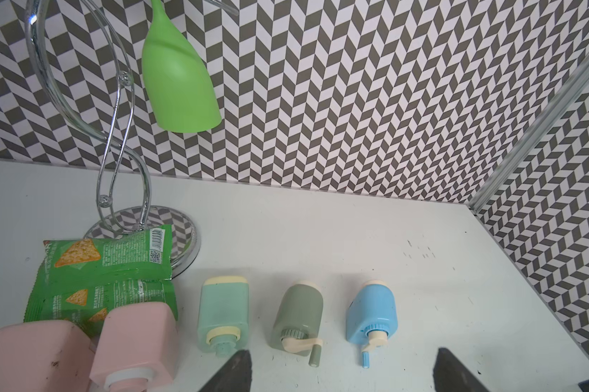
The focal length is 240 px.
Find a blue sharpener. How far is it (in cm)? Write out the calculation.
Pixel: (373, 312)
Edges: (353, 343), (392, 292)
Span in pixels = √((392 − 353)² + (343 − 292)²) = 64 px
Actual span ≈ 9.7 cm
Distance = focal length × actual span ÷ span in pixels = 240 × 9.7 ÷ 64 = 36.4 cm
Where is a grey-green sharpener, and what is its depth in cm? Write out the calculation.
Pixel: (298, 314)
Edges: (276, 317), (319, 325)
Span in pixels = √((319 − 276)² + (325 − 317)²) = 44 px
Actual span ≈ 5.4 cm
Distance = focal length × actual span ÷ span in pixels = 240 × 5.4 ÷ 44 = 29.5 cm
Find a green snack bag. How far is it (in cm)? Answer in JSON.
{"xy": [109, 270], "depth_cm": 28.4}
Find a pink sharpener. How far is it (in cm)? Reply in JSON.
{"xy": [134, 341], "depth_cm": 23.2}
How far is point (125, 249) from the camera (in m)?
0.30
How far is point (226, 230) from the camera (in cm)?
45.7
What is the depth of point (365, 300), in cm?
35.4
